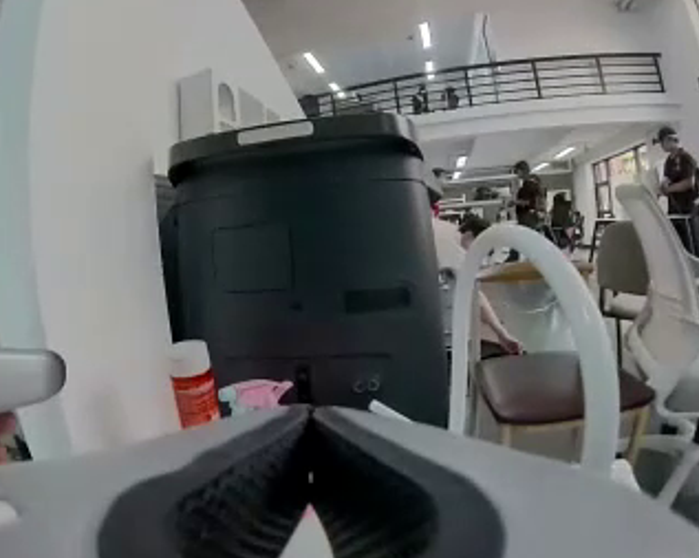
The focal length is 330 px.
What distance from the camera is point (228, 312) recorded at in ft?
2.059

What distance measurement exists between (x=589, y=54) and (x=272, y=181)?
7.236 m

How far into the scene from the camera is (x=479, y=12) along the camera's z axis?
456.9cm

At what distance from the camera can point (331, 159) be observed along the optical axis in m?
0.587

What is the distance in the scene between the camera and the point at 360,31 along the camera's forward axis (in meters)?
5.019

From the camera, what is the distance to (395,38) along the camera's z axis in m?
5.114

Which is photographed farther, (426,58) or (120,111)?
(426,58)

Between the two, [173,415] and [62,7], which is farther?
[173,415]

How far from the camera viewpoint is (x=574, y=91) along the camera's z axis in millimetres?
4783

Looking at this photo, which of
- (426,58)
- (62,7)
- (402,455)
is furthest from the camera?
(426,58)

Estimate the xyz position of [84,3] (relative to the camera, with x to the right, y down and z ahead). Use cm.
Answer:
(-43.0, -45.8, 33.7)

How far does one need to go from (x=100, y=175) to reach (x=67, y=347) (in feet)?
0.903

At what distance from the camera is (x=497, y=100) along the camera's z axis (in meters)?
5.138

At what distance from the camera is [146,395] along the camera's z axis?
0.519 m

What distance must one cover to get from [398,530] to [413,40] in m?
6.805

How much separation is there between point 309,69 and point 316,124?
6.248 meters

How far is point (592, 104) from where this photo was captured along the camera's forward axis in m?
4.589

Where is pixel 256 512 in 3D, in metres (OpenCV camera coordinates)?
(-0.023, 0.065, 0.081)

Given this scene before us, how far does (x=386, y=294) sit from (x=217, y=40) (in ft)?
7.838

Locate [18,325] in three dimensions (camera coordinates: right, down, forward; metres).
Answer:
(-0.484, 0.082, 0.353)

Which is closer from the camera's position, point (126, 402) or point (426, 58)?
point (126, 402)

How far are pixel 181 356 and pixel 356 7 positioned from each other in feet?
20.669

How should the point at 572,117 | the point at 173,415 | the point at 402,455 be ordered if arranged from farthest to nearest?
the point at 572,117 → the point at 173,415 → the point at 402,455
